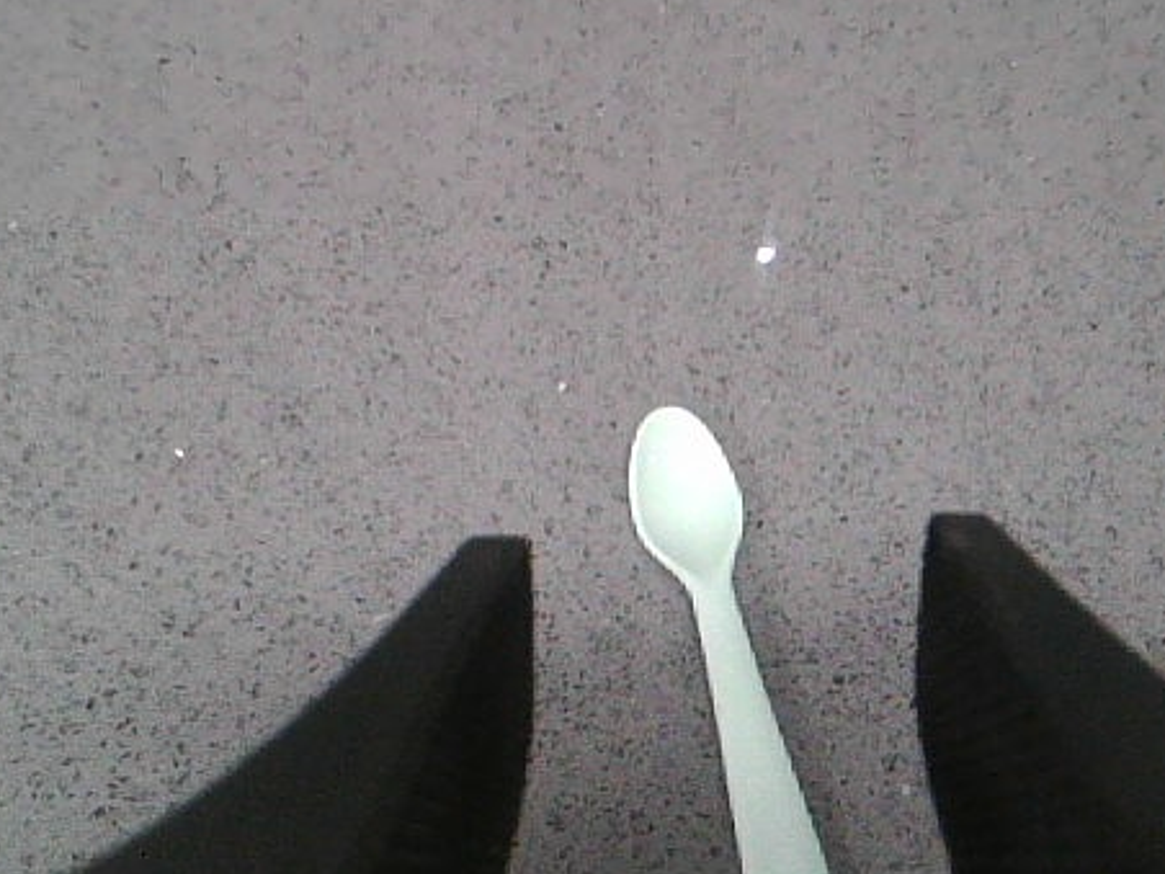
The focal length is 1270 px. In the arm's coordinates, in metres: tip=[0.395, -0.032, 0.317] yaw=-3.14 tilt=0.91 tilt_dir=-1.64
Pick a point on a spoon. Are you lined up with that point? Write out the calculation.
Spoon: pixel (738, 715)
Spot straight below the gripper: (623, 867)
Error right in the picture: about 0.029 m
Error up in the picture: about 0.036 m
Picture right, in the arm's axes = (cos(yaw), sin(yaw)) = (cos(-3.14), sin(-3.14)) = (-1.000, -0.002)
Picture up, in the arm's axes = (-sin(yaw), cos(yaw)) = (0.002, -1.000)
Move = error right * picture right + error up * picture up = 0.029 * (-1.000, -0.002) + 0.036 * (0.002, -1.000) = (-0.029, -0.036) m
Target = tip + move = (0.395, -0.032) + (-0.029, -0.036) = (0.366, -0.068) m
Length of the move = sqrt((-0.029)^2 + (-0.036)^2) = 0.046 m
Lined up (within 0.02 m)? 0.046 >= 0.02, so no
